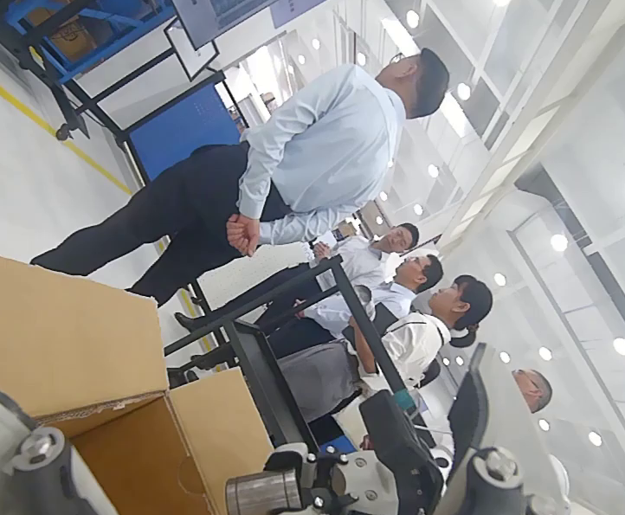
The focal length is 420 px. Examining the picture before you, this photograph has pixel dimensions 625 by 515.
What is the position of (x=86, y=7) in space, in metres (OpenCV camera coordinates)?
(-1.346, -1.495, 2.554)

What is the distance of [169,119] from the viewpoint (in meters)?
3.686

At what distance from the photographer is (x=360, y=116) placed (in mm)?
1439

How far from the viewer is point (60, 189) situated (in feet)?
7.210

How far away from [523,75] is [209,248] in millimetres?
4929

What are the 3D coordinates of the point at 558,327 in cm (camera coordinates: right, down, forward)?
(362.8, 102.8, 625.8)

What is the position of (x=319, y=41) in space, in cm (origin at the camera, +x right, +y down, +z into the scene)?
(7.5, -255.6, 539.9)

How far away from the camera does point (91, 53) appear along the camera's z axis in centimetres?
296.2

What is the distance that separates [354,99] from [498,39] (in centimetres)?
474.3

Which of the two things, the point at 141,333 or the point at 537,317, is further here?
the point at 537,317

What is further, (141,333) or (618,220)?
(618,220)

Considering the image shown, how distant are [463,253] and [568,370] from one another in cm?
237.6

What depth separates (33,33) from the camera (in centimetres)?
248.7

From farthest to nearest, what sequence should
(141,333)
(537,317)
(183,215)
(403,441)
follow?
(537,317) → (183,215) → (141,333) → (403,441)

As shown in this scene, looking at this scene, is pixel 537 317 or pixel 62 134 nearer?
pixel 62 134

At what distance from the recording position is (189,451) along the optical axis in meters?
0.466

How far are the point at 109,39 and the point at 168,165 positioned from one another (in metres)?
0.970

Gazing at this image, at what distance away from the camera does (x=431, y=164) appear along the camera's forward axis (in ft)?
22.446

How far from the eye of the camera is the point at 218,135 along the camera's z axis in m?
3.594

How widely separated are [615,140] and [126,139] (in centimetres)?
514.4

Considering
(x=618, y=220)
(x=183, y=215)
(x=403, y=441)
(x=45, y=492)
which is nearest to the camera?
(x=45, y=492)

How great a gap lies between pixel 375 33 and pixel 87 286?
6039mm

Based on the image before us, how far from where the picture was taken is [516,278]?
6711 millimetres
